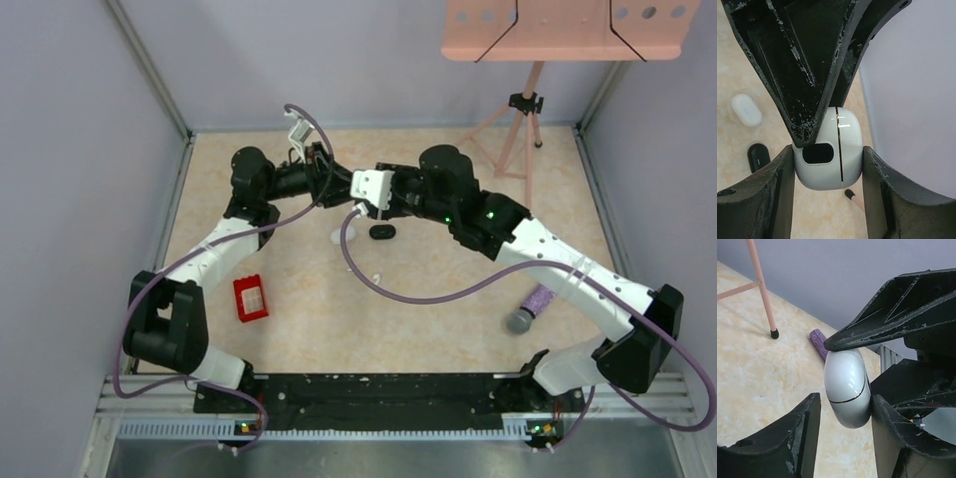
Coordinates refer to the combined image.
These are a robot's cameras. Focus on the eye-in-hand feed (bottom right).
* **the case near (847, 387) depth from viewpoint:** 13 cm
